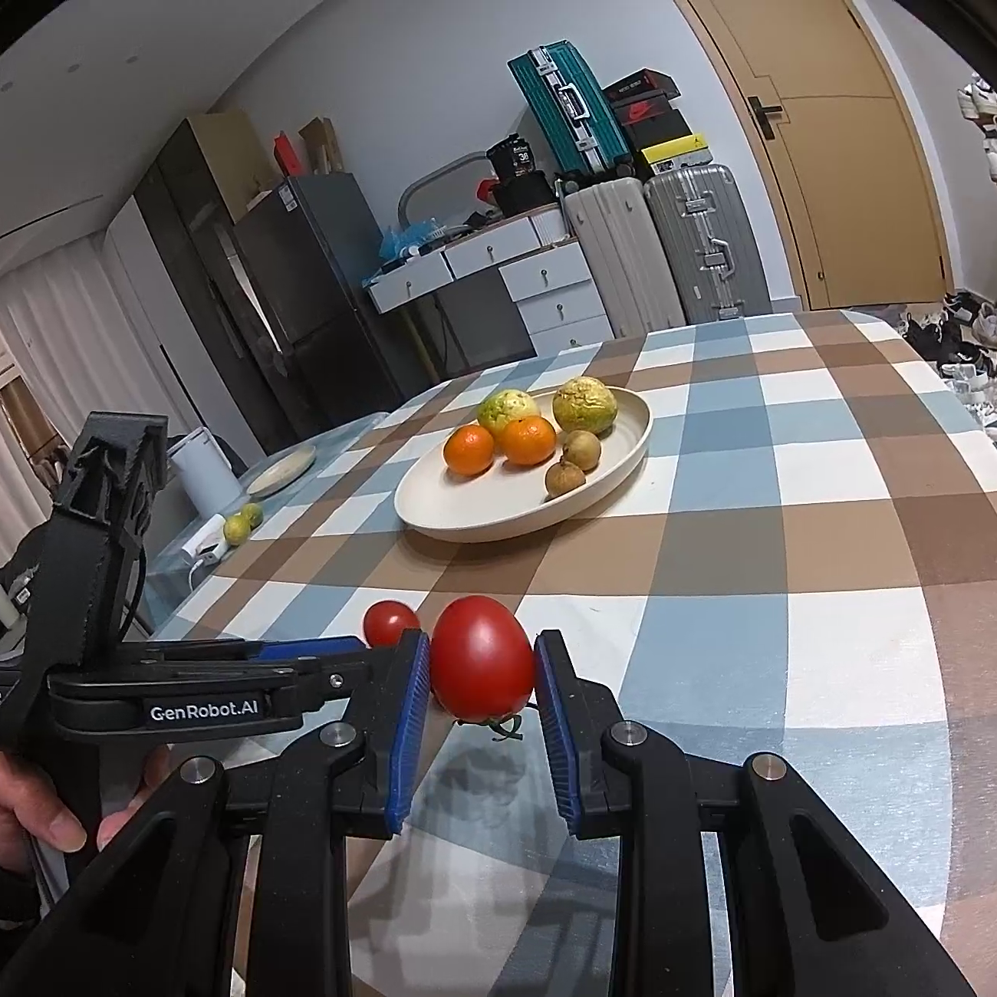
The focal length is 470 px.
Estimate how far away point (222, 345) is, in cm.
251.8
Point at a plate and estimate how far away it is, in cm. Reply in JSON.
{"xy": [297, 462], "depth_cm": 106.5}
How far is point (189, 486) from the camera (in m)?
1.085
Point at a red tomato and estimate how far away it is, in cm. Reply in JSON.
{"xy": [481, 659], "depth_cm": 11.2}
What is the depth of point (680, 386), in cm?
37.9
